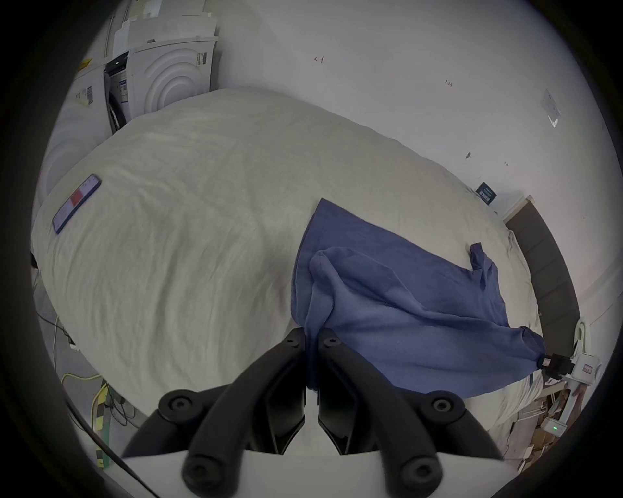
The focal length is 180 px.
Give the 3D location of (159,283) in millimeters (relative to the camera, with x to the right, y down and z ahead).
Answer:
(-190, 43, 176)

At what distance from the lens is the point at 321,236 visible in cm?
27.7

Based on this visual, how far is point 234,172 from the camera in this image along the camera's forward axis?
304 mm

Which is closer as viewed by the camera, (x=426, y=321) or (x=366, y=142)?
(x=426, y=321)

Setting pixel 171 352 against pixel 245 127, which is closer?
pixel 171 352

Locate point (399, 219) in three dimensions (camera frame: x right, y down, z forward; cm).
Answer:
(19.2, -6.6, 36.9)

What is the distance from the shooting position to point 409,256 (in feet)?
1.013

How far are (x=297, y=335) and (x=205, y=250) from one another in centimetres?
18.5

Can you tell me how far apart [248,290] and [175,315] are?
9.6 centimetres

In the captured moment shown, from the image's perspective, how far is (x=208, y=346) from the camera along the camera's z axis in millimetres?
163

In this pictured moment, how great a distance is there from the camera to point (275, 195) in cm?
30.1

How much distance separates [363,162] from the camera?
0.472 metres

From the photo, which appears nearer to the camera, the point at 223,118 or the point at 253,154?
the point at 253,154

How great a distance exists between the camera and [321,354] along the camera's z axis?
0.080 metres

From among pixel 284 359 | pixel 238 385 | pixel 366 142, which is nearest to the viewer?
pixel 238 385

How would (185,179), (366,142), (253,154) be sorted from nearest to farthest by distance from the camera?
(185,179)
(253,154)
(366,142)

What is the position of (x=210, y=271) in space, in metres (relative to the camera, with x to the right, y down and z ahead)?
(-0.126, 0.027, 0.207)

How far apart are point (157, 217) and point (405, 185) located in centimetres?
59.5

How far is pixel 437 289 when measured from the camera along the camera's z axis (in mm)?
286

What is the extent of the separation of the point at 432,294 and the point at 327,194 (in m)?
0.269

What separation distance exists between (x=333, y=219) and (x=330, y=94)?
0.895 meters

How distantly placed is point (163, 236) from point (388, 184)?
0.501 metres

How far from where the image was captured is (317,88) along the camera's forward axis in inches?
28.79
